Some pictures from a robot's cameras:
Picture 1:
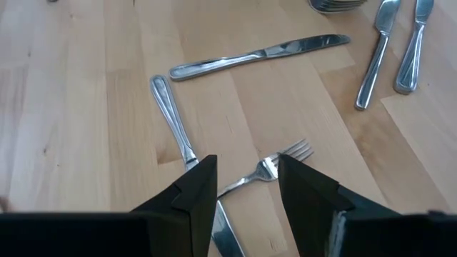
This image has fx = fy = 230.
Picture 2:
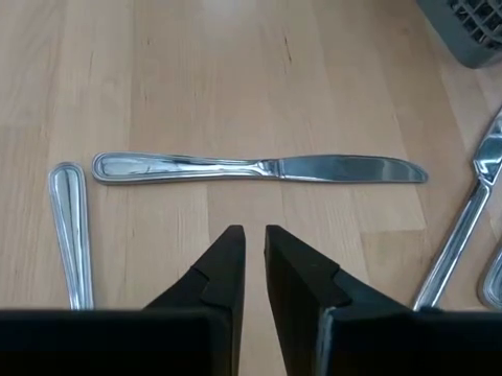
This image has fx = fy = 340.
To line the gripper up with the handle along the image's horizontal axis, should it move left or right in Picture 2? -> right
